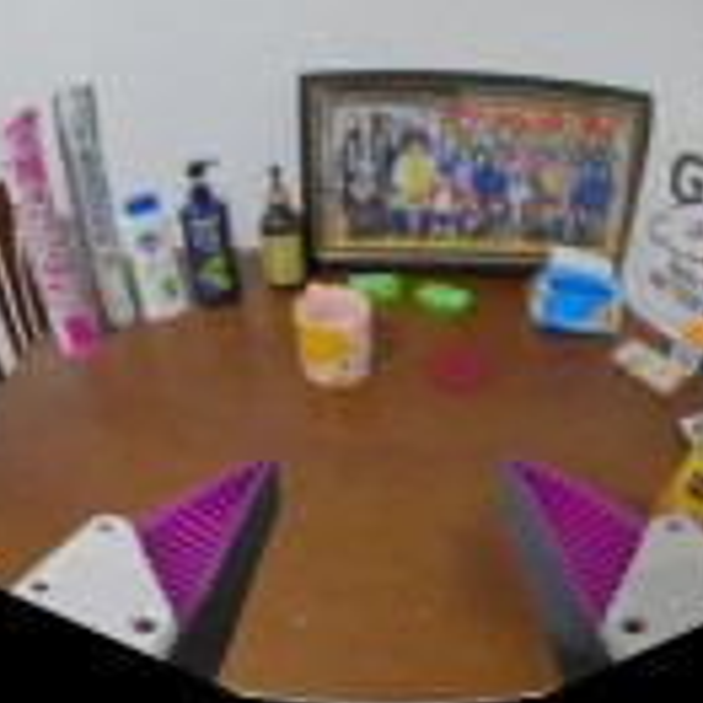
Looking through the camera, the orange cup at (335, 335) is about 55 cm away.
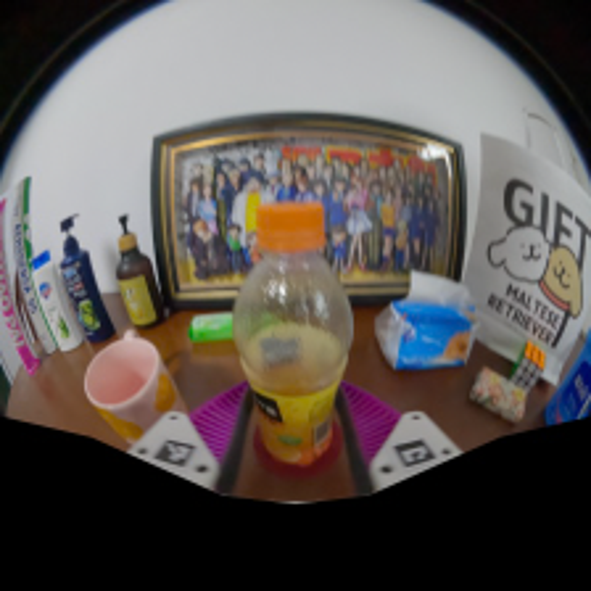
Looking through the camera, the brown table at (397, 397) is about 24 cm away.
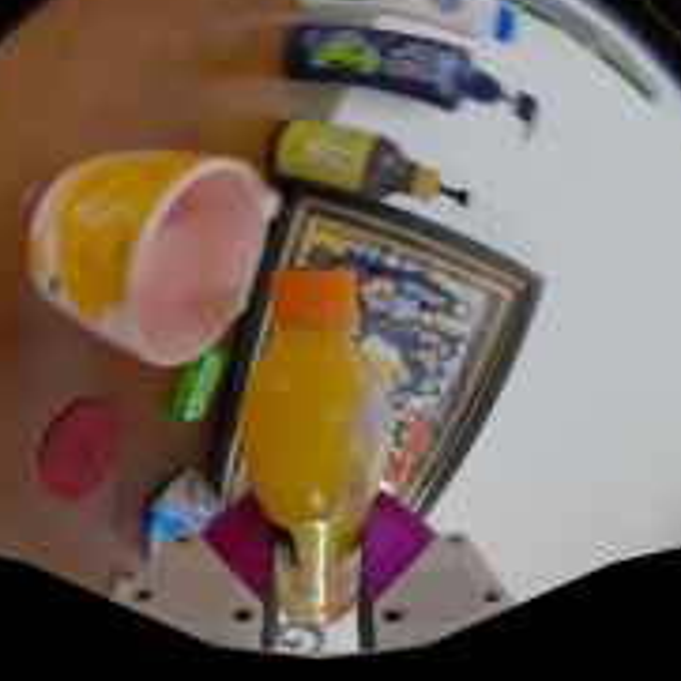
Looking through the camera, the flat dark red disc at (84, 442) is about 18 cm away.
